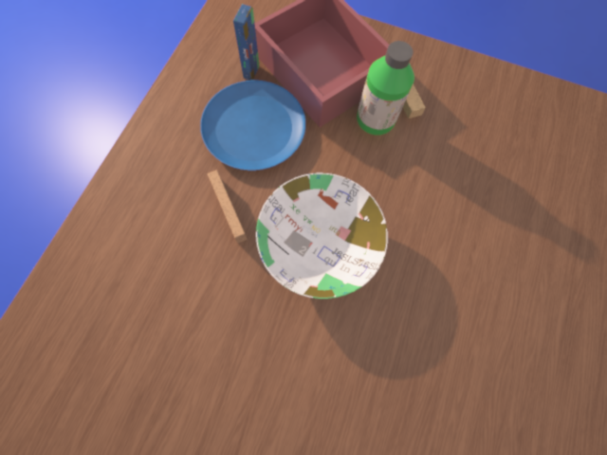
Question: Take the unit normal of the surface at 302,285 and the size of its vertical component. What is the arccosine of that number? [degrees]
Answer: 51 deg

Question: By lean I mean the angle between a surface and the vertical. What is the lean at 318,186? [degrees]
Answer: 37 deg

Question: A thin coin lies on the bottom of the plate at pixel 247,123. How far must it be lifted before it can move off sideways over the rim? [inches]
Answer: 0.4 inches

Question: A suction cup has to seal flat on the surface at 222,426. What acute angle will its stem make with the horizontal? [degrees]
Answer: 90 deg

